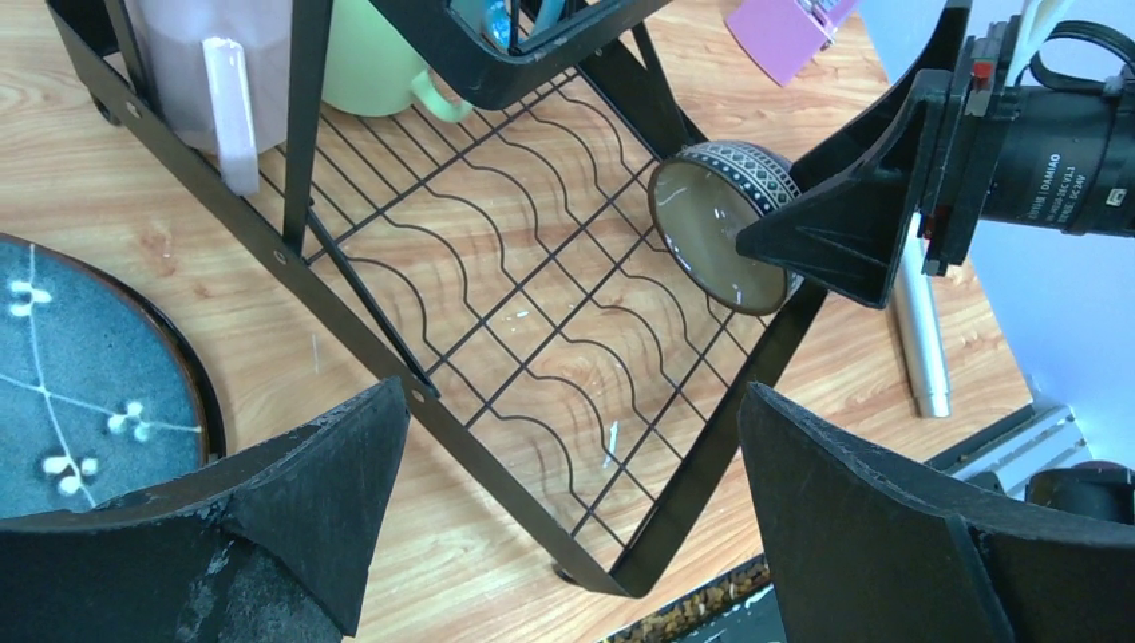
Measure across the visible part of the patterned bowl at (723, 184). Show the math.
Real size ≈ 10.6 cm
Edge pixels: (722, 142), (727, 306)
Size in the image = √((727 − 722)² + (306 − 142)²) = 164 px
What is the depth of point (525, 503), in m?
0.300
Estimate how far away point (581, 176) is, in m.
0.450
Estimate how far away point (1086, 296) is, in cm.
64.6
